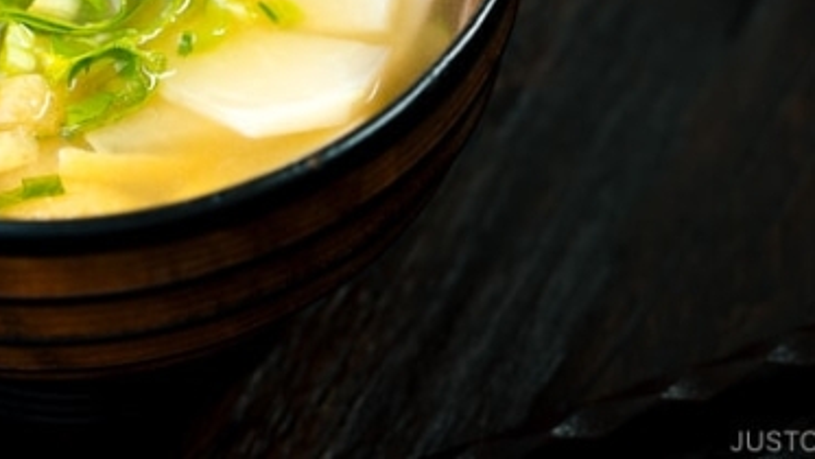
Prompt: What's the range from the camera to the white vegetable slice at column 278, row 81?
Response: 0.370 m

